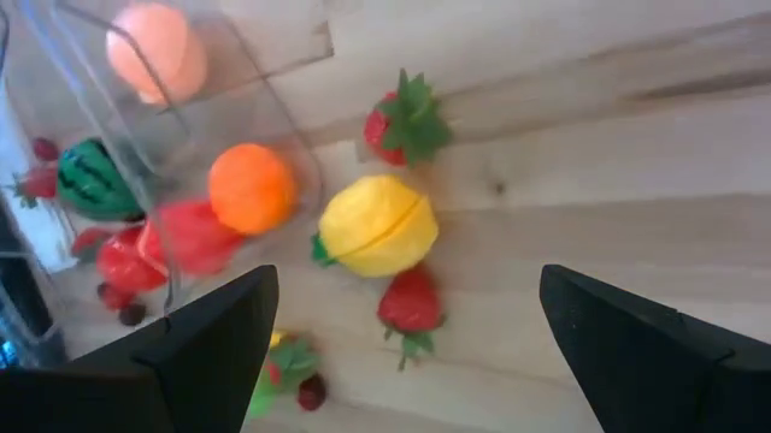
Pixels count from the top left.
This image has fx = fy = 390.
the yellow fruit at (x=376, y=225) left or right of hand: Left.
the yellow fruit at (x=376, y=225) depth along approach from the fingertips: 6.3 centimetres.
